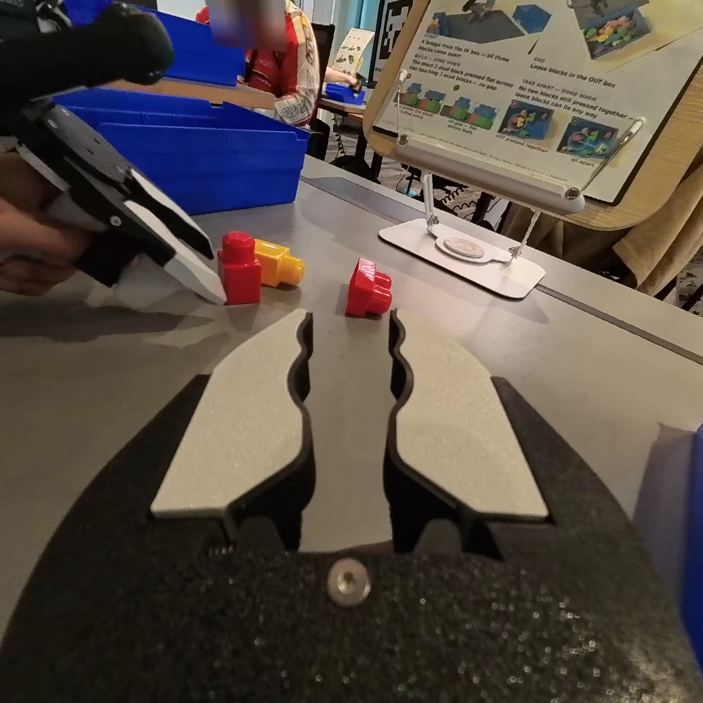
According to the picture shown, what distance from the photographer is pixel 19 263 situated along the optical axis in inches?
8.71

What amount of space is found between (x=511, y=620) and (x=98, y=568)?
0.060 meters

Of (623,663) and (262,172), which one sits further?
(262,172)

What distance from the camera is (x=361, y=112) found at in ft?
8.402

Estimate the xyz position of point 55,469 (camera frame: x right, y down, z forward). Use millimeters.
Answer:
(-147, 58, 178)

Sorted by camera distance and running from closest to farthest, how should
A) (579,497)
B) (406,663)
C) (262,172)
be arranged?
(406,663), (579,497), (262,172)

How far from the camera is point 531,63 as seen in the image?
0.360m

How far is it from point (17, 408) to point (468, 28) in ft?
1.778

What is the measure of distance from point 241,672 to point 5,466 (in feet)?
0.670

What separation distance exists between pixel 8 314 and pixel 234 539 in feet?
0.977

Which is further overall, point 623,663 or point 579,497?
point 579,497

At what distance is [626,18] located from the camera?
0.330 metres

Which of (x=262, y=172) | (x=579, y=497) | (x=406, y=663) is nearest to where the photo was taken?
(x=406, y=663)

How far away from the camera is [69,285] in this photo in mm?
291

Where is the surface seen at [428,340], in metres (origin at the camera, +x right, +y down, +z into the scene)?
(0.024, -0.004, 0.108)

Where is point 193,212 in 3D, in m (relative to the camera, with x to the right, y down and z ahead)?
(-0.200, -0.179, 0.441)

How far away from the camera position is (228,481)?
0.223 feet

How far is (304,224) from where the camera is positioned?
49.5 cm

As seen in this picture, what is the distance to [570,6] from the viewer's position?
34.7cm

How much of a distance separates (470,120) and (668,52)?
17.9cm

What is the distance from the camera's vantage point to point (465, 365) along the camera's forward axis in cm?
9.8

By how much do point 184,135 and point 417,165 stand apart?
26.3 cm

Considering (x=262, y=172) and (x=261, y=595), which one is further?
(x=262, y=172)
